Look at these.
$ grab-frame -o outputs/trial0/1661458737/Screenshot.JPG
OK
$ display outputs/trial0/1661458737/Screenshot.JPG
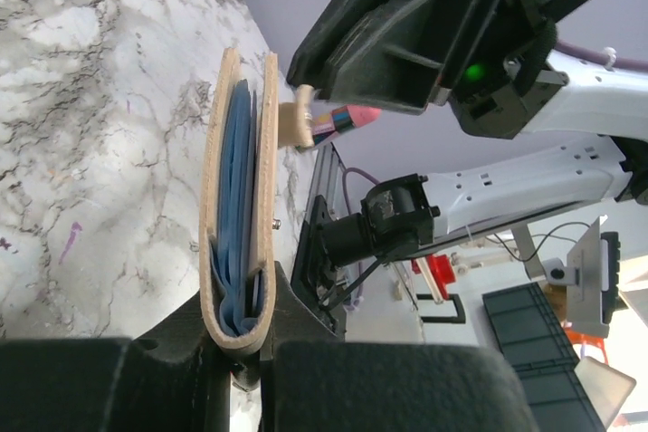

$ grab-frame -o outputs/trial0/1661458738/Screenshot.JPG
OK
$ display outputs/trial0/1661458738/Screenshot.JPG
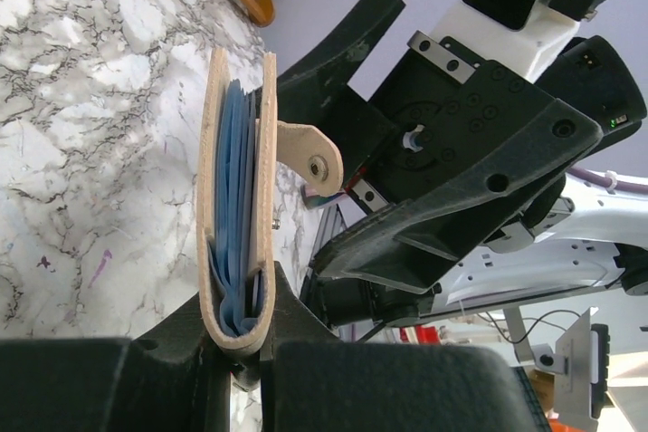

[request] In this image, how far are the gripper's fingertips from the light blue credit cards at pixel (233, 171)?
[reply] 6.9 centimetres.
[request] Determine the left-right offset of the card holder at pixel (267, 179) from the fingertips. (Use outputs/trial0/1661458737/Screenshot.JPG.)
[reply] 0.7 centimetres right.
